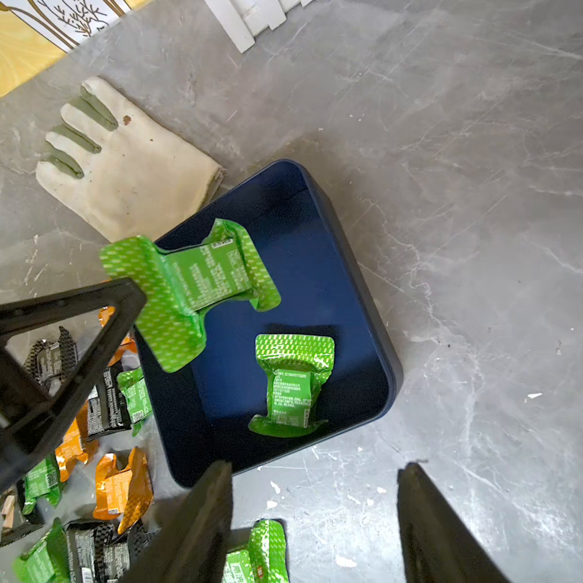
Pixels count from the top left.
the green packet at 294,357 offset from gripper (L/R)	left by 11 mm
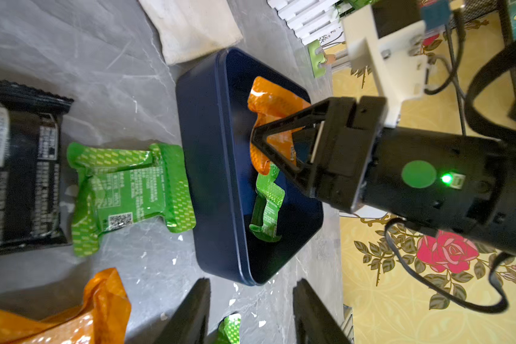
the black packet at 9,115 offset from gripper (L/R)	left by 110 mm
